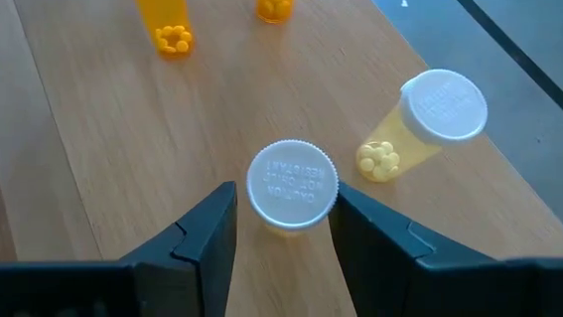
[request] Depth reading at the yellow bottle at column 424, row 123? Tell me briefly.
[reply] Somewhere near 10.0 cm.
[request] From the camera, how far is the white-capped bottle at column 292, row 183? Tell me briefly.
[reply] Around 9.1 cm.
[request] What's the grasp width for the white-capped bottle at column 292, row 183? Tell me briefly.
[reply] About 2.6 cm.
